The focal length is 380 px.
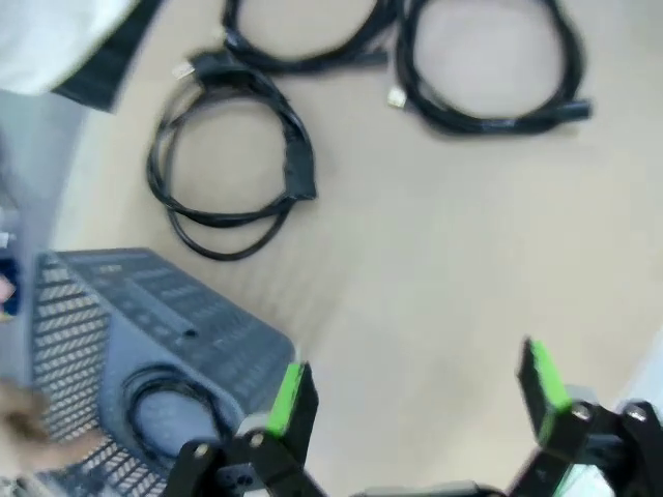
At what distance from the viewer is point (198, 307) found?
29.7 cm

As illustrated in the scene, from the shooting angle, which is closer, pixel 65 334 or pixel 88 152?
pixel 65 334

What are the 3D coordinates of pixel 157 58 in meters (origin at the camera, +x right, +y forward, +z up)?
(-0.186, 0.331, 0.208)

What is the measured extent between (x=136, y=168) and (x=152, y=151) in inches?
1.92

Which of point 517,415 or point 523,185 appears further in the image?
point 517,415

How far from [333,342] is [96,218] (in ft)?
0.98

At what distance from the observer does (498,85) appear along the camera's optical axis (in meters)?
0.27

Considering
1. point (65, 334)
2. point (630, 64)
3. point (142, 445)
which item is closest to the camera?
point (630, 64)

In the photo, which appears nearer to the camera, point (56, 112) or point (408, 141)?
point (408, 141)

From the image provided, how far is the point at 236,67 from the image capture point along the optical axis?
0.29 meters

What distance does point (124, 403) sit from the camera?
0.38 m

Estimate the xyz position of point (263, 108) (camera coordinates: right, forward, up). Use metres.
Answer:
(-0.062, 0.312, 0.129)

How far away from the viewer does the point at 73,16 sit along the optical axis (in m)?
0.27

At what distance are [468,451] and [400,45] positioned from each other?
36.5 centimetres

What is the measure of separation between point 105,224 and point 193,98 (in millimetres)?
174

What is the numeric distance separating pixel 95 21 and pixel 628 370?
647 mm

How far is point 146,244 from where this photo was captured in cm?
35.6

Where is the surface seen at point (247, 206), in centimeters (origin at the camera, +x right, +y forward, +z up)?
(-7.6, 32.6, 4.2)

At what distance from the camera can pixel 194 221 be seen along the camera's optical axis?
341mm

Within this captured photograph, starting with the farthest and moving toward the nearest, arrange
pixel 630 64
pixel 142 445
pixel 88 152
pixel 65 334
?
pixel 88 152 → pixel 142 445 → pixel 65 334 → pixel 630 64

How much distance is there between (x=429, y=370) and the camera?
30.6cm

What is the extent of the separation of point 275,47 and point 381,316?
0.26m

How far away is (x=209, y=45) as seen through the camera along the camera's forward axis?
316 millimetres
